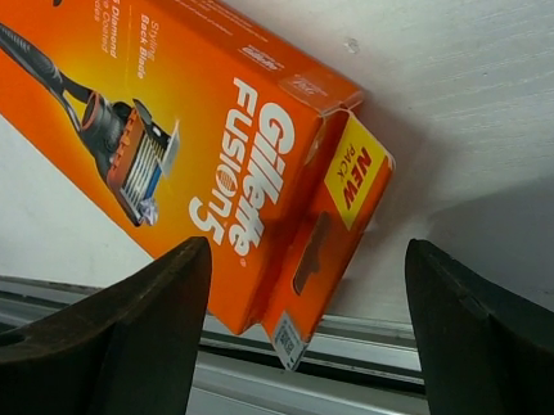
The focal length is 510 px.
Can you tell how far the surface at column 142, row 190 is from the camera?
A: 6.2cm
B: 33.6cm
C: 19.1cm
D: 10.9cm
C
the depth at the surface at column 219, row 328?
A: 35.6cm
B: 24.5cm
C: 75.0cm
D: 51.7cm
B
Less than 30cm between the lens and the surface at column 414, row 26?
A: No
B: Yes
B
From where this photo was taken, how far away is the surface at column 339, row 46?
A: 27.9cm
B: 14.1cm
B
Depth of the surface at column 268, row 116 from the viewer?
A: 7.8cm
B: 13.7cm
B
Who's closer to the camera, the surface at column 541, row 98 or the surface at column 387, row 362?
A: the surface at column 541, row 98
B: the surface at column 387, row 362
A
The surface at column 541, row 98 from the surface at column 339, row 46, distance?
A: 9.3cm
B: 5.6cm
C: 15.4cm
B
